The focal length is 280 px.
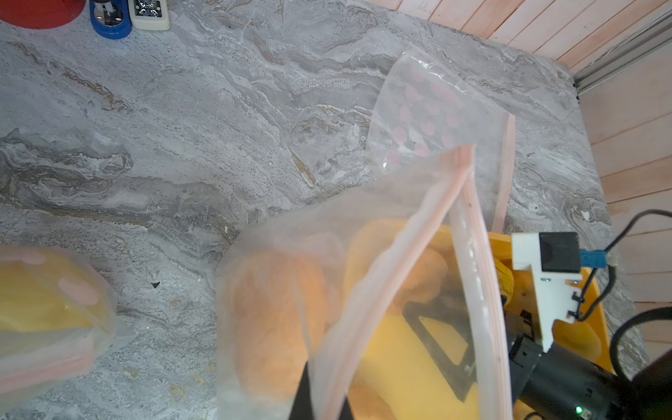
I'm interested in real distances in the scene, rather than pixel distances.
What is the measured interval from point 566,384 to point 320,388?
24.2 centimetres

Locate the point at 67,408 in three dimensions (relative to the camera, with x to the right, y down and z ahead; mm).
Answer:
(-217, 149, 210)

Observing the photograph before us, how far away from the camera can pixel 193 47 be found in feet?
1.045

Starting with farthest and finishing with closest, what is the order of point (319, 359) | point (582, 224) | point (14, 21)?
point (582, 224) → point (14, 21) → point (319, 359)

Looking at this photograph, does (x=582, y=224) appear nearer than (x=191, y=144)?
No

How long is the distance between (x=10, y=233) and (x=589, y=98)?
945 millimetres

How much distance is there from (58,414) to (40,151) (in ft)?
0.701

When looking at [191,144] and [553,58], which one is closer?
[191,144]

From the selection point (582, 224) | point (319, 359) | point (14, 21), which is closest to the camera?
point (319, 359)

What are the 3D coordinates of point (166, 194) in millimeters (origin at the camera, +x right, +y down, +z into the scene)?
(-172, -15, 272)

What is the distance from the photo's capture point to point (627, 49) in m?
0.568

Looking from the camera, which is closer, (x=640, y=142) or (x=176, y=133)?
(x=176, y=133)

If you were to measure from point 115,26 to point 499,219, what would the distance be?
531 mm

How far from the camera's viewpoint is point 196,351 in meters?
0.251

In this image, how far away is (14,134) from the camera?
0.778ft

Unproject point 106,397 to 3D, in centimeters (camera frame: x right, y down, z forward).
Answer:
(-19.2, 14.7, 22.0)

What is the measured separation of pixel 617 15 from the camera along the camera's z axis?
0.520 meters

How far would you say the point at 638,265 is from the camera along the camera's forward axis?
555 millimetres

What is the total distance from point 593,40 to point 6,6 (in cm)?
86.6

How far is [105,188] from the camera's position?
10.00 inches

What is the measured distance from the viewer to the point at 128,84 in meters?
0.283

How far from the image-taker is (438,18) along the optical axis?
48.7cm

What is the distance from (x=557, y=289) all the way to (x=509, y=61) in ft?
1.503
